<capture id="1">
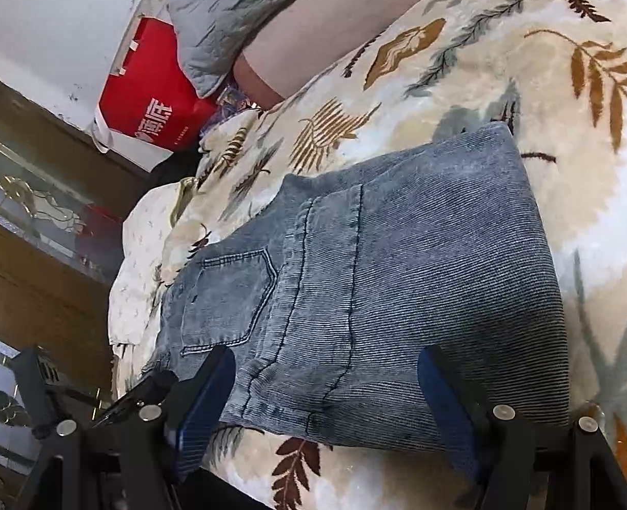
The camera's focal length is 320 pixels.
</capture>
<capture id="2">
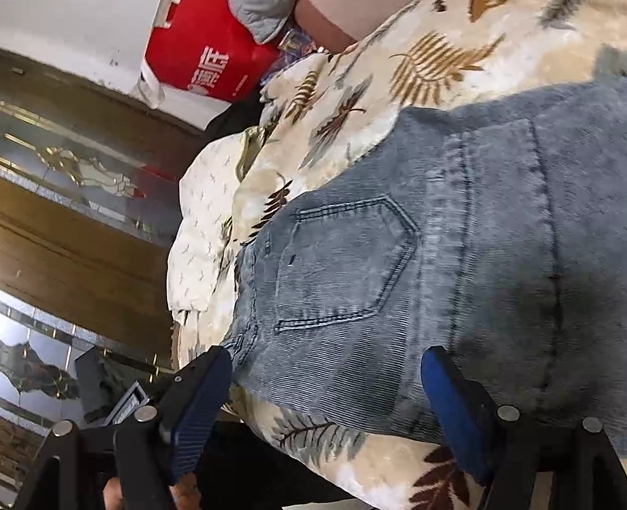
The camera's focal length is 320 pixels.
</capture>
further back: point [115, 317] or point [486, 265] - Point [115, 317].
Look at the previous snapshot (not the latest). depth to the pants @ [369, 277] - 0.18 m.
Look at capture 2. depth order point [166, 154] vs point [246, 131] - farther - Point [166, 154].
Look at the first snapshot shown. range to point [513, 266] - 0.12 m.
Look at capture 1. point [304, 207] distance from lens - 0.27 m.
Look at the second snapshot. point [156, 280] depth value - 1.16 m.
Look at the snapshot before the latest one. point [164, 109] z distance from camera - 0.72 m.
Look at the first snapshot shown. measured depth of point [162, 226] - 0.70 m.
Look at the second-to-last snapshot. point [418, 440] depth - 0.11 m.
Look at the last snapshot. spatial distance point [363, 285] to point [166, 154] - 1.33 m.
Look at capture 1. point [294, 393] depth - 0.17 m.
